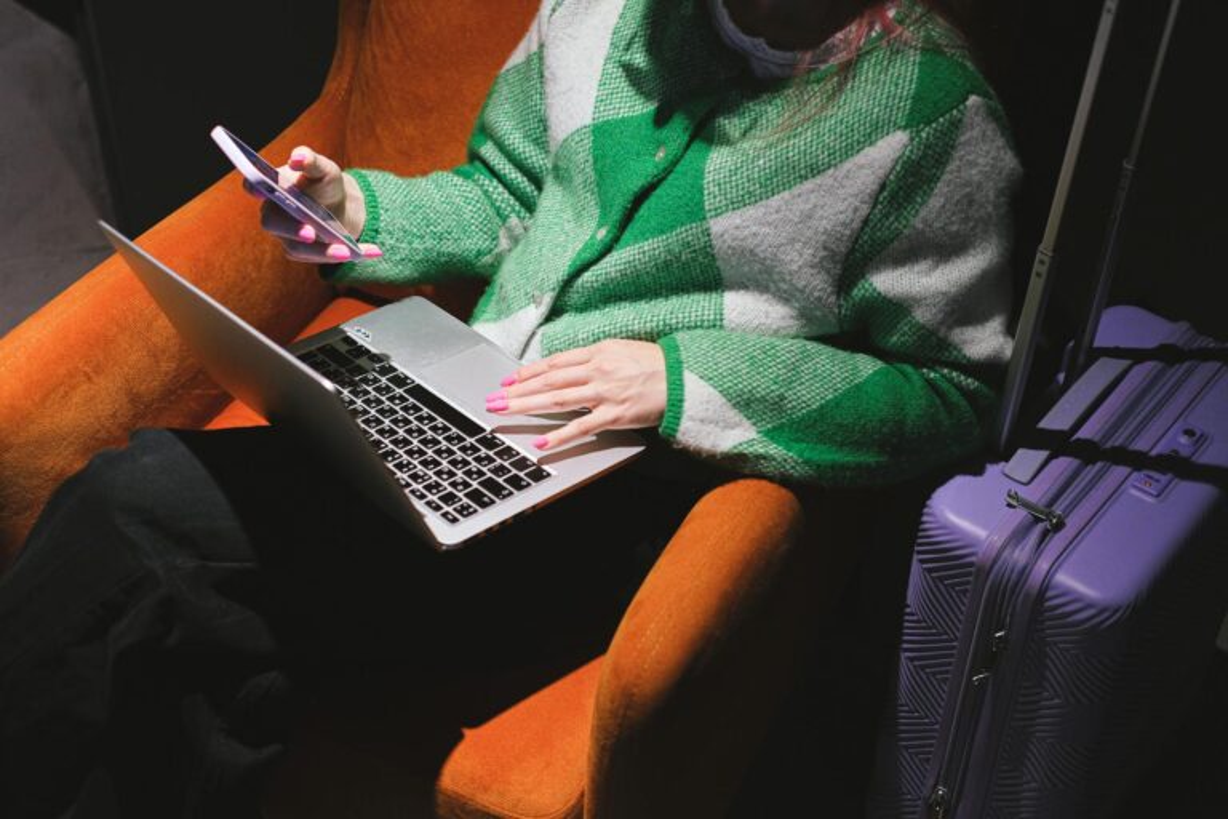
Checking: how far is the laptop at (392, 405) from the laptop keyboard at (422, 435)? roughly 0.05 metres
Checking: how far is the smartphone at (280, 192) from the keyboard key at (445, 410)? roughly 0.20 metres
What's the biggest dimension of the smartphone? roughly 0.14 metres
